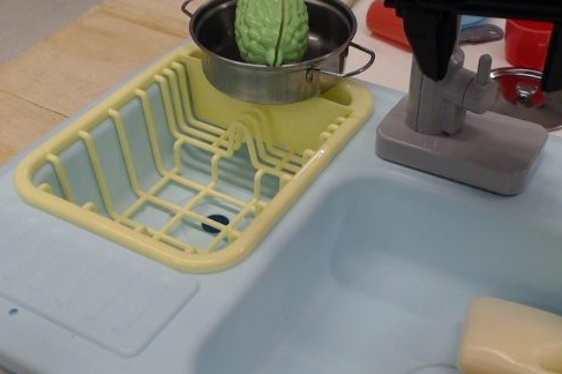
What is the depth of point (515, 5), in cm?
28.9
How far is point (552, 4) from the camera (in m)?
0.28
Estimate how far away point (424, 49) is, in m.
0.32
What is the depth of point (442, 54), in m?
0.33
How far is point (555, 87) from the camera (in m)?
0.32
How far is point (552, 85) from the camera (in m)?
0.32
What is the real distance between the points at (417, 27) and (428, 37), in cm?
0.8
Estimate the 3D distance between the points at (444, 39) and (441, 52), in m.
0.007
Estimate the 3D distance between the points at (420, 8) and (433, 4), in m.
0.006
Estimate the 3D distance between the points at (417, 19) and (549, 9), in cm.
5.4
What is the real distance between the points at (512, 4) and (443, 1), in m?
0.03
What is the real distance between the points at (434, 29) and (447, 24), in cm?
2.2
